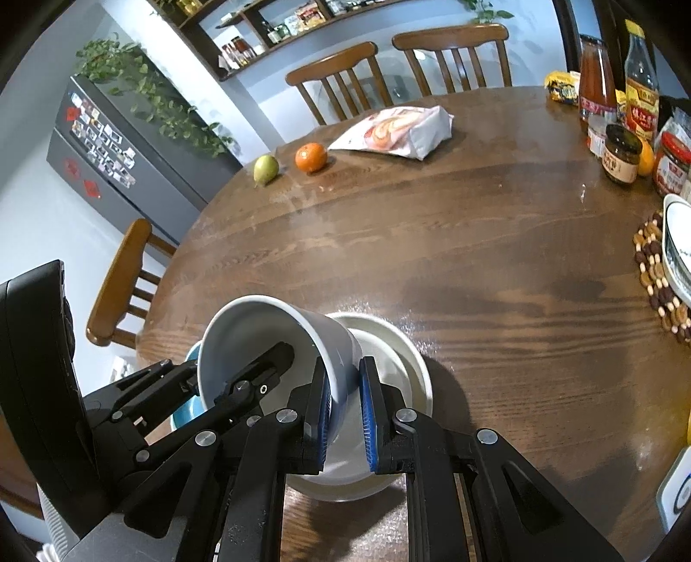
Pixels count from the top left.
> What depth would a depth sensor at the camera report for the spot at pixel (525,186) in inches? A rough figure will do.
10 inches.
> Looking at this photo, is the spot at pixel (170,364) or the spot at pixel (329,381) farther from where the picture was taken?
The spot at pixel (170,364).
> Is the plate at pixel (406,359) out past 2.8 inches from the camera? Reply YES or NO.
YES.
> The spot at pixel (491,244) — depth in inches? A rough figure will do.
9 inches.
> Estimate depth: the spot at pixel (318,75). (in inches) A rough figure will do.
35 inches.
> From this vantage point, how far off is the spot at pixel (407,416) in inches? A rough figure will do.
3 inches.
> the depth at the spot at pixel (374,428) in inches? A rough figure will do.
3 inches.
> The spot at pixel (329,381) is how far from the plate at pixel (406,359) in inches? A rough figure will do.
3 inches.
